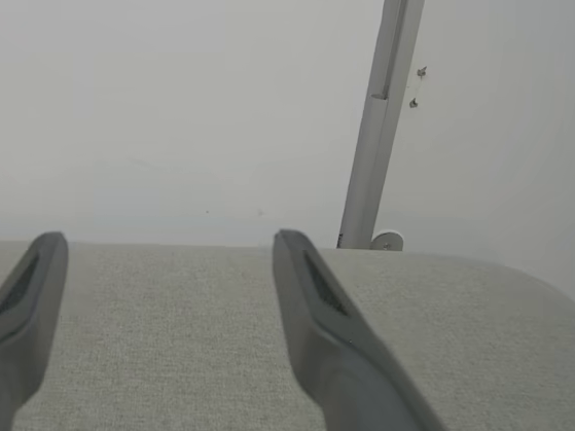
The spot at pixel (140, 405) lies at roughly 29 centimetres from the camera.
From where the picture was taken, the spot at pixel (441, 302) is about 46 centimetres away.
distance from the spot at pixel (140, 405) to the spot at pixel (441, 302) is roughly 26 centimetres
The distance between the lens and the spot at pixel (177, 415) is 29 centimetres.
